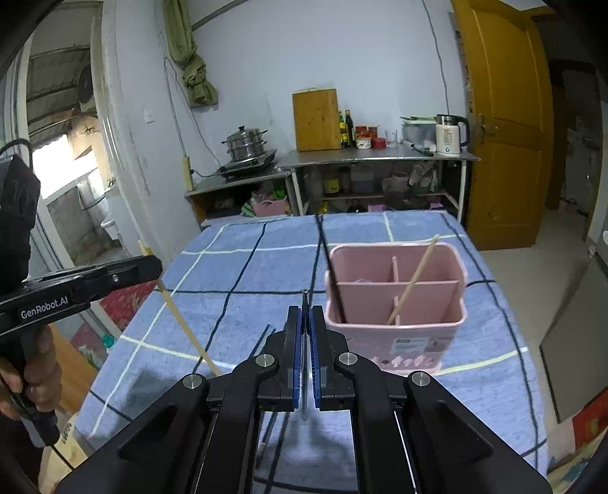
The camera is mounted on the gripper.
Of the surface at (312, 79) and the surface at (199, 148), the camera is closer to the surface at (312, 79).
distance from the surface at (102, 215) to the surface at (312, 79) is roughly 3.10 m
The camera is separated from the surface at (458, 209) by 1.21 m.
